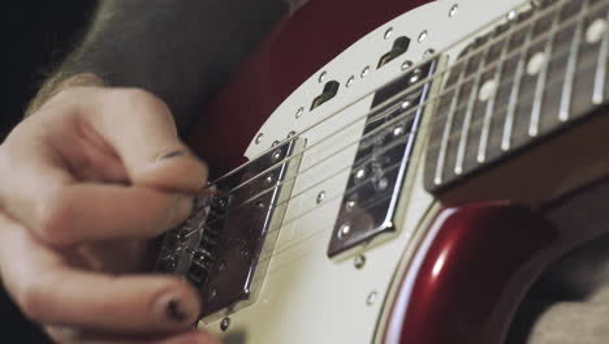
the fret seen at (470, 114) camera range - 39.2cm
